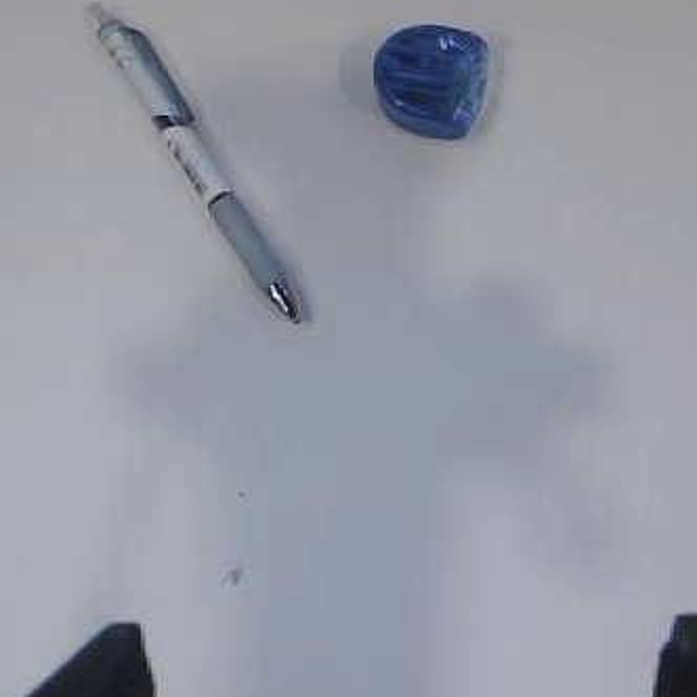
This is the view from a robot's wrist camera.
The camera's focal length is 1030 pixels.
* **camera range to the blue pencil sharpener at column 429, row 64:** 37.7 cm.
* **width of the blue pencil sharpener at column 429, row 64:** 4.0 cm.
